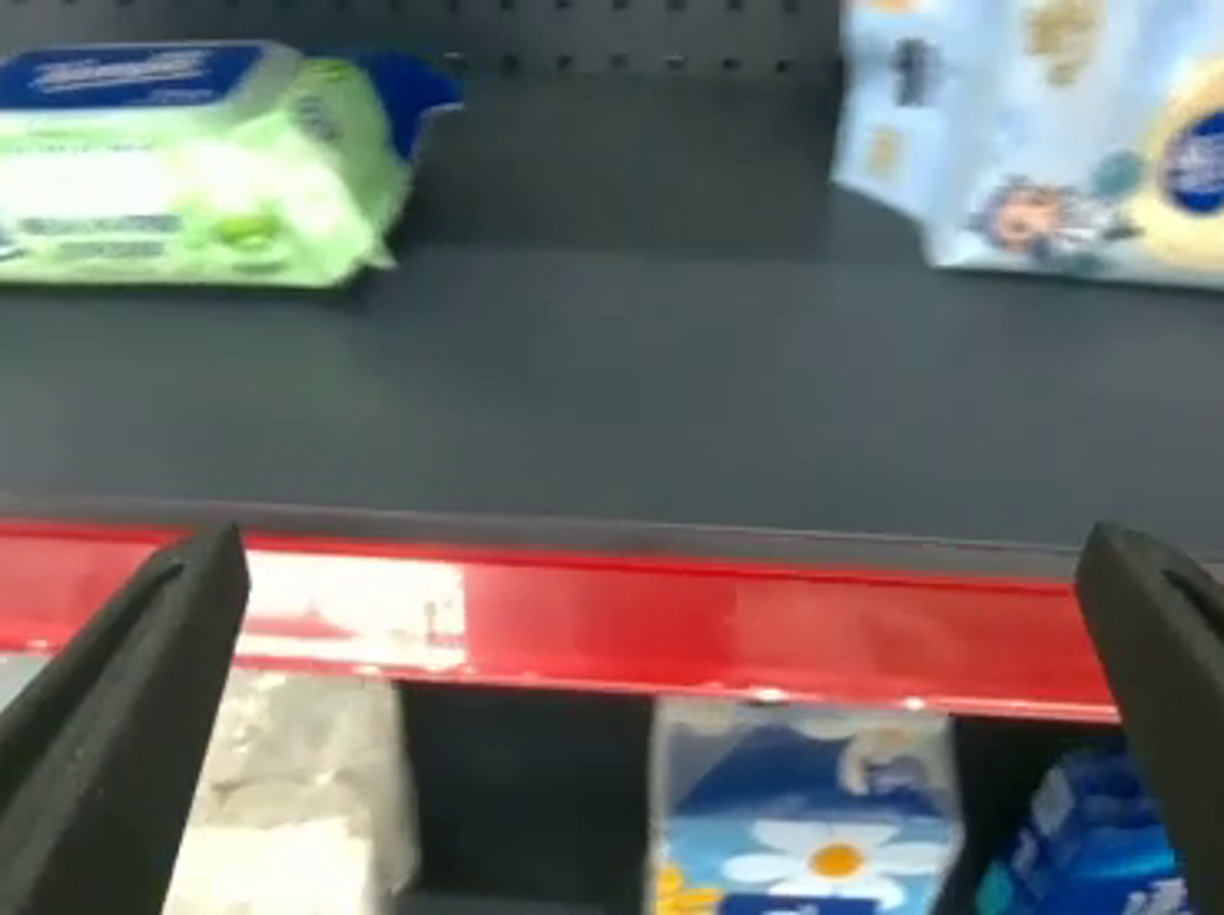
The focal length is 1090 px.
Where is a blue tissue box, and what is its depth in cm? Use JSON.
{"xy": [801, 793], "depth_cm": 49.4}
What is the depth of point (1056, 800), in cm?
57.1
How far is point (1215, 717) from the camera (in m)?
0.099
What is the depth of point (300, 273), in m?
0.356
